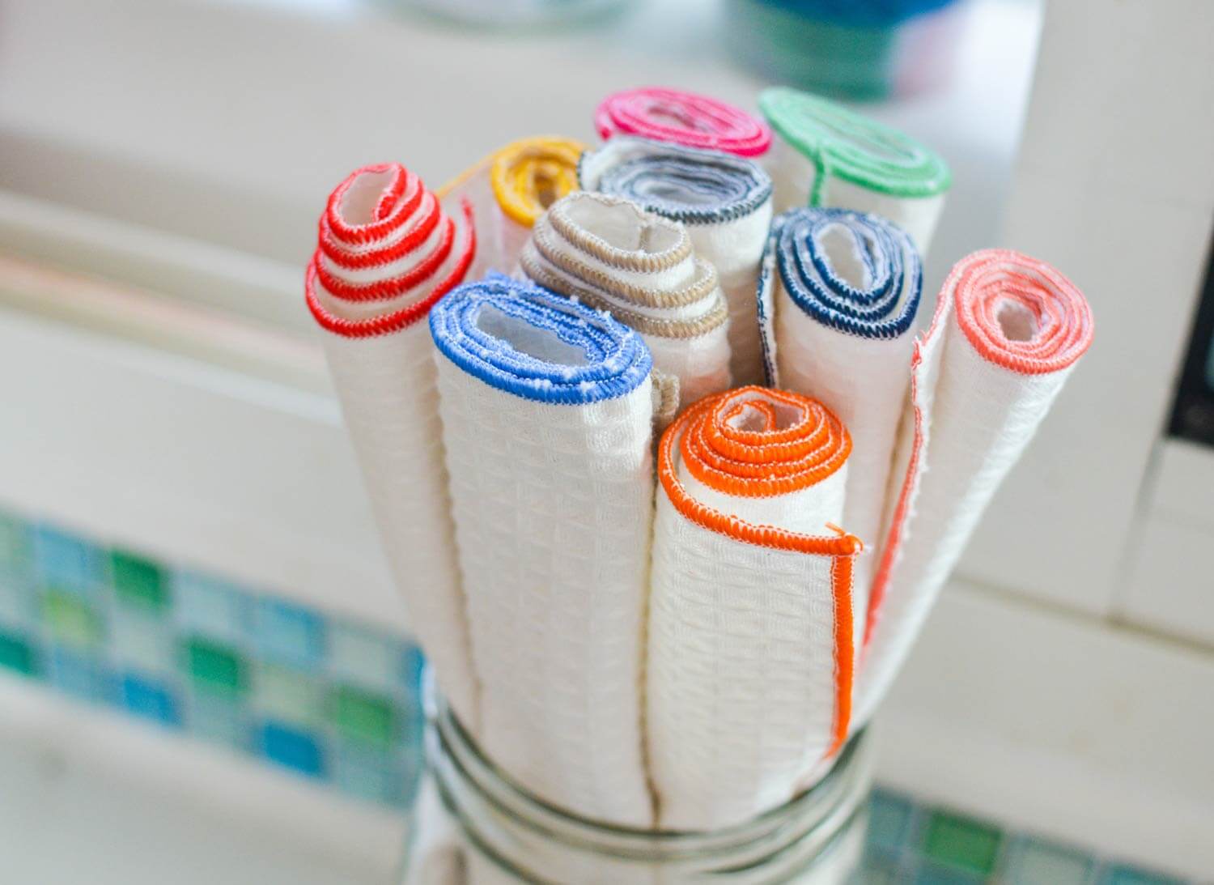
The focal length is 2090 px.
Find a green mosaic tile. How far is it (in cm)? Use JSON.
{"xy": [961, 843], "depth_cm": 58.6}
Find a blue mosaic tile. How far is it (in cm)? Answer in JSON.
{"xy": [366, 659], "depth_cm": 63.0}
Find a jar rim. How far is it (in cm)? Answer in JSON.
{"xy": [621, 834], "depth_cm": 45.1}
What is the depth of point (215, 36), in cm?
58.5
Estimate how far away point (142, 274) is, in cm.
60.4
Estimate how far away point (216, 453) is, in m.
0.61
